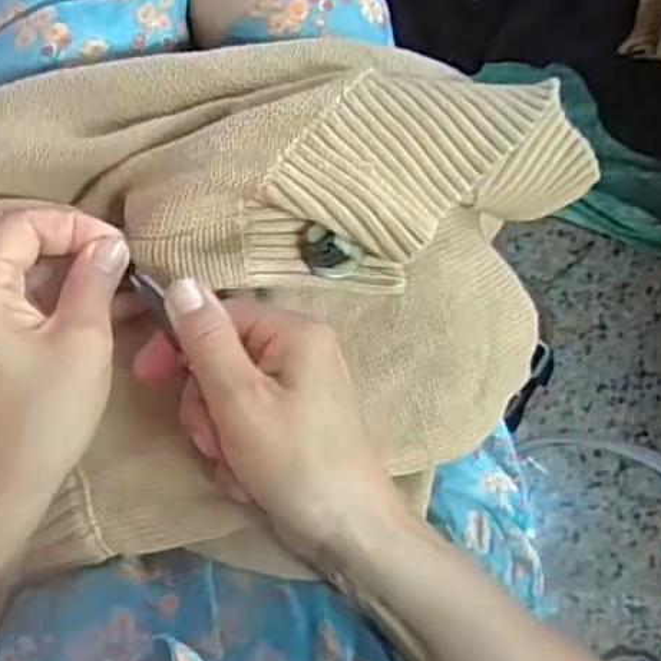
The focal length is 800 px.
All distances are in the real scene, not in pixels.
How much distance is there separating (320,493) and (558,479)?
23.64 inches

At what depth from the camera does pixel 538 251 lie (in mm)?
836

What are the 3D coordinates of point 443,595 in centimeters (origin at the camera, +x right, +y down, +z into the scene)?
(4.1, 9.8, 30.2)

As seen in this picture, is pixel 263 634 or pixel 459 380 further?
pixel 459 380

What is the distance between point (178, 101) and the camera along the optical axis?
0.356 metres

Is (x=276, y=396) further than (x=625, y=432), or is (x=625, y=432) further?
(x=625, y=432)

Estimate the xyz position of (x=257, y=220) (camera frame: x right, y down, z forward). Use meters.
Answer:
(-0.032, -0.047, 0.345)

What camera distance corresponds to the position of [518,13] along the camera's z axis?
75.7 centimetres

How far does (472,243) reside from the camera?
40.3 cm

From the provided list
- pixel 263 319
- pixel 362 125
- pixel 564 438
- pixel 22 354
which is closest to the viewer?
pixel 22 354

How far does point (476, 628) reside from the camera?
12.03 inches

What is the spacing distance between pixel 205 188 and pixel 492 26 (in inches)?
21.07

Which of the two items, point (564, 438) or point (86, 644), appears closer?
point (86, 644)

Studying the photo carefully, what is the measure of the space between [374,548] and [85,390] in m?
0.124

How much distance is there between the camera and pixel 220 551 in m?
0.344

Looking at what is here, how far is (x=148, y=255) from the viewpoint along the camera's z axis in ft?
1.095

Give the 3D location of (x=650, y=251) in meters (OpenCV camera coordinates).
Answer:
(0.319, -0.079, 0.845)

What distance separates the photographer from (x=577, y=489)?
835 mm

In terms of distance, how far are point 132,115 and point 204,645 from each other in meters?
0.230

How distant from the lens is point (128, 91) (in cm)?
35.1

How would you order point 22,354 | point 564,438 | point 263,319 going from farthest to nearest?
point 564,438
point 263,319
point 22,354

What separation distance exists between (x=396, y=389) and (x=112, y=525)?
14.2cm

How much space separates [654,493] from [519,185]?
544mm
